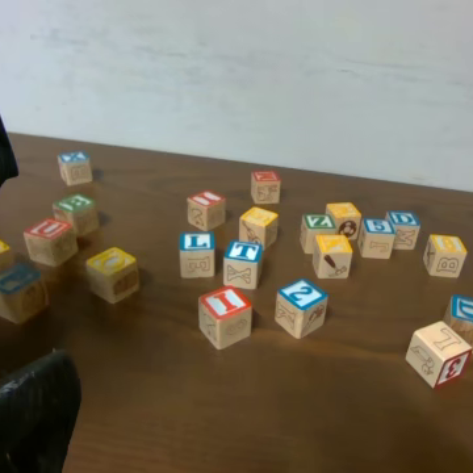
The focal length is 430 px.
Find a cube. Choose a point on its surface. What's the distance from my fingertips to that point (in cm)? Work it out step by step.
Where the fingertips would meet: pixel (287, 391), depth ~ 9.5 cm
Cube: pixel (440, 350), depth ~ 29.8 cm
Ahead = object depth - fingertip depth = 29.8 - 9.5 = 20.3 cm
Right of the fingertips ~ 10.7 cm
Down from the fingertips ~ 4.6 cm
Straight-line distance = sqrt(ahead**2 + right**2 + down**2) = sqrt(20.3**2 + 10.7**2 + 4.6**2) = 23.4 cm
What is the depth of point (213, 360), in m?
0.31
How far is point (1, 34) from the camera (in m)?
0.57
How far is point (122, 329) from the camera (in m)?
0.33
